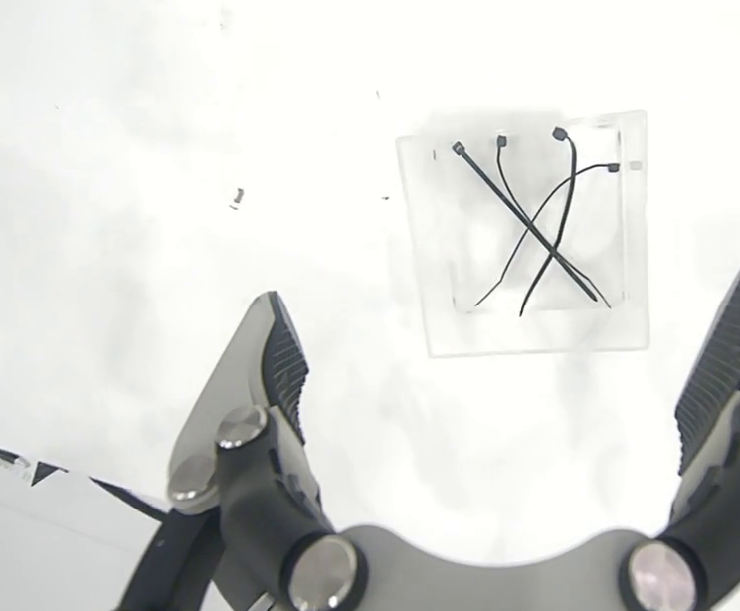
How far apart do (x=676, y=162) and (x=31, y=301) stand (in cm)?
35.9

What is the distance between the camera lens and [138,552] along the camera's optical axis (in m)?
1.571

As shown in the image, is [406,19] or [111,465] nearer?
[406,19]

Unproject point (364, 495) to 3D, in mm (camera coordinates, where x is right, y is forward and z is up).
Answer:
(2, 295, -115)

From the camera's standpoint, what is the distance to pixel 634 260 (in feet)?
0.594

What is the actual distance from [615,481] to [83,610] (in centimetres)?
198.2

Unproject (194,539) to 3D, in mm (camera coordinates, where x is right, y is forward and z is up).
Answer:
(-27, 92, -39)

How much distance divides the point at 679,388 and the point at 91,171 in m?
0.323

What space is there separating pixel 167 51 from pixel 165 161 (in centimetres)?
5.2

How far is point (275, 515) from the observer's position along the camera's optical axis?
0.078 meters

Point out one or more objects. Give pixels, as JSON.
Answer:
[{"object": "clear square tray", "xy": [538, 332]}]

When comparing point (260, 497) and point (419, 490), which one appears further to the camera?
point (419, 490)

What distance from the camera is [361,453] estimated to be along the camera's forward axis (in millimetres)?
284

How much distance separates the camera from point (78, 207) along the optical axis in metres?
0.286

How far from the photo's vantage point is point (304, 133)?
0.221 m

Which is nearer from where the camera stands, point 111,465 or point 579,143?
point 579,143

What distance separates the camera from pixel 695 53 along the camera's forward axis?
0.142 metres

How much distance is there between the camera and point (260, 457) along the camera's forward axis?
0.090 meters
